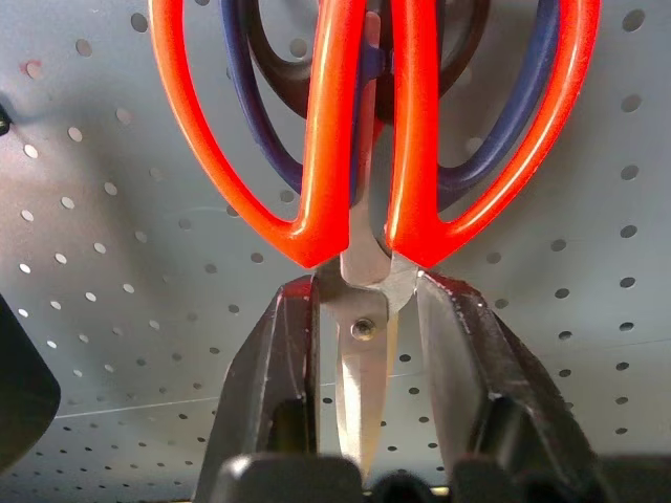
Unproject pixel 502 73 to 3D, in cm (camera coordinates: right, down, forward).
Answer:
(5.4, -5.7, 12.9)

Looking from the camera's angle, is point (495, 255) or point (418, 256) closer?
point (418, 256)

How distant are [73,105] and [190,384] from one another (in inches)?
6.19

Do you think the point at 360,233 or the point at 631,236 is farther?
the point at 631,236

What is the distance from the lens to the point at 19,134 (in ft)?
0.532

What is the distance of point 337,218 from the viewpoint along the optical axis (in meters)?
0.089

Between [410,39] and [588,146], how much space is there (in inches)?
3.73

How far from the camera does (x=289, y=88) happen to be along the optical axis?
10.0cm

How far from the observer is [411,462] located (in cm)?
25.3

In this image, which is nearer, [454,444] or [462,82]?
[454,444]

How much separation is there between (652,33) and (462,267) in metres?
0.097

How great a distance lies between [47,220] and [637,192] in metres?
0.240

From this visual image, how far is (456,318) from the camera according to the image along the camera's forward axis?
81 mm

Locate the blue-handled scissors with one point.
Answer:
[511, 125]

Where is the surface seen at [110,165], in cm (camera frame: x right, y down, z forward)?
(-8.9, -3.6, 16.4)

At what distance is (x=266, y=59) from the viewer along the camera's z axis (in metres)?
0.101

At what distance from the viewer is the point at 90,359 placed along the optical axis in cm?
23.8

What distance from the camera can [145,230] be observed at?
0.589 feet
